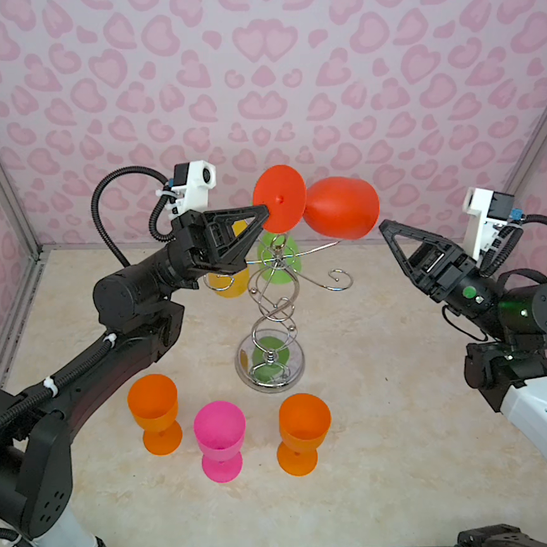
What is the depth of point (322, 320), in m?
1.083
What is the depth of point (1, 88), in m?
0.941
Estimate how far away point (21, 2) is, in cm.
82.8
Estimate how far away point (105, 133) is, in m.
1.022
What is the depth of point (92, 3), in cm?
83.2
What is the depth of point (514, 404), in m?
0.541
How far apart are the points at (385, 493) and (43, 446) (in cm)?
64.0
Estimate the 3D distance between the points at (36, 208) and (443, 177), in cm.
99.1
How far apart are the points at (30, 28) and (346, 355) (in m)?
0.883
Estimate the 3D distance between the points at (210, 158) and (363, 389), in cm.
60.3
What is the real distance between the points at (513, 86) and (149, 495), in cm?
105.7
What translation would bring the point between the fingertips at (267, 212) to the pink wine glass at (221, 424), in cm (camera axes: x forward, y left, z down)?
23.2, 6.0, 31.1
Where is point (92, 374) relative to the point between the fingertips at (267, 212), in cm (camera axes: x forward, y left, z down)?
-2.0, 19.5, 18.1
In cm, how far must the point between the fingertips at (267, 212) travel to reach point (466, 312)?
27.7
